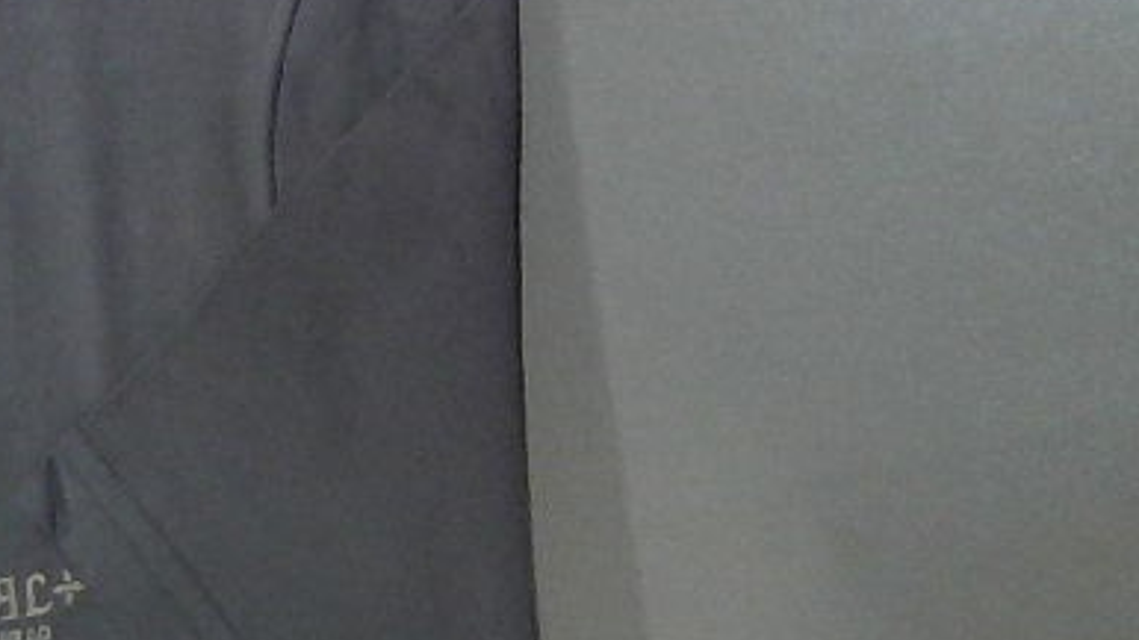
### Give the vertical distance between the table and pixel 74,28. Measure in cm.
Around 0.0 centimetres

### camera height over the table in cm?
Around 27.6 centimetres

